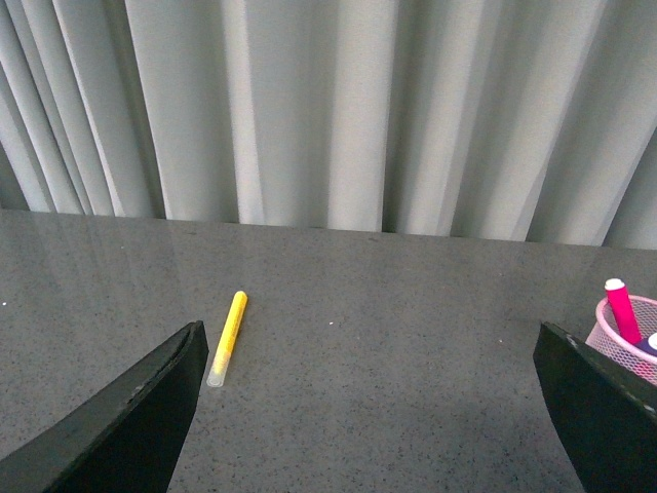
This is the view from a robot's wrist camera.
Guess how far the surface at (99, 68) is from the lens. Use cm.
54.2 centimeters
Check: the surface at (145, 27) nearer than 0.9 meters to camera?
yes
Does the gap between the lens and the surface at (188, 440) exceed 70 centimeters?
no
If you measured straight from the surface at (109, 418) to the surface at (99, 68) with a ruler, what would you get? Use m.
0.612 meters
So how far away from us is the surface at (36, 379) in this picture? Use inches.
15.4 inches
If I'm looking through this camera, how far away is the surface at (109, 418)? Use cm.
6.6 centimeters
